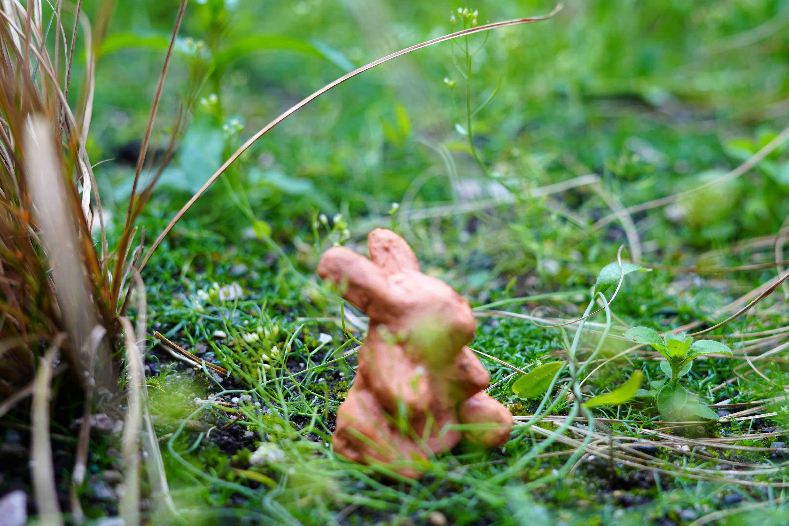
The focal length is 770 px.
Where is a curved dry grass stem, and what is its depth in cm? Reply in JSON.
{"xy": [319, 94], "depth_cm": 21.7}
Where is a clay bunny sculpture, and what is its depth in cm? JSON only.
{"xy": [408, 361], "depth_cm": 18.5}
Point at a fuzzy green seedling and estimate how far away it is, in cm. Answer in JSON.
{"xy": [674, 371], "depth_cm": 21.7}
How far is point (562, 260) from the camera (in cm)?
30.5
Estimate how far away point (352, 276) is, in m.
0.186
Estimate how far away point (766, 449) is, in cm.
20.5
